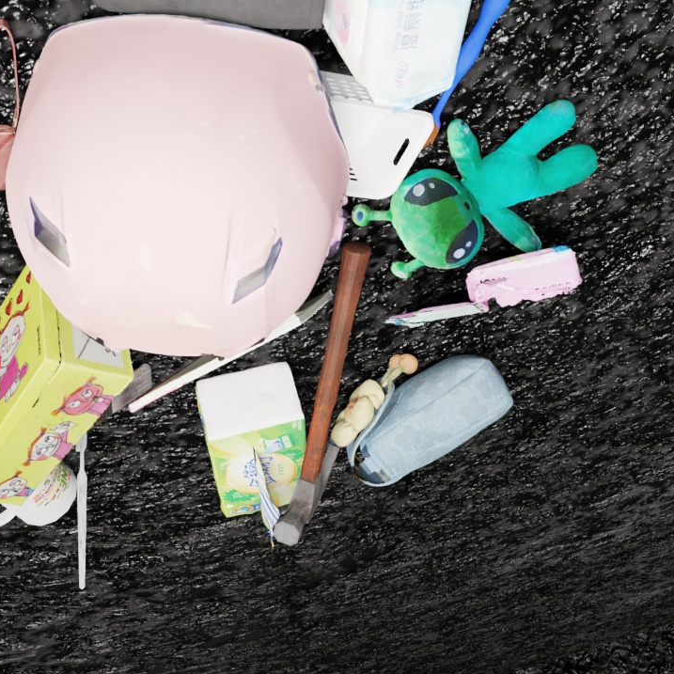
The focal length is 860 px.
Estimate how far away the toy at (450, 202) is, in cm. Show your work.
Opposite edges: (351, 218), (596, 162)
True size ~ 20.8 cm
Apparent size = sqrt((596 - 351)**2 + (218 - 162)**2) = 251 px
Distance = focal length * true size / apparent size = 860 * 20.8 / 251 = 71.3 cm
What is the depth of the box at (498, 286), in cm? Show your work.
Opposite edges: (386, 321), (581, 277)
True size ~ 17.8 cm
Apparent size = sqrt((581 - 386)**2 + (321 - 277)**2) = 200 px
Distance = focal length * true size / apparent size = 860 * 17.8 / 200 = 76.5 cm
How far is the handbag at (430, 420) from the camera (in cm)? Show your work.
Opposite edges: (350, 465), (499, 371)
True size ~ 19.0 cm
Apparent size = sqrt((499 - 350)**2 + (465 - 371)**2) = 176 px
Distance = focal length * true size / apparent size = 860 * 19.0 / 176 = 92.8 cm
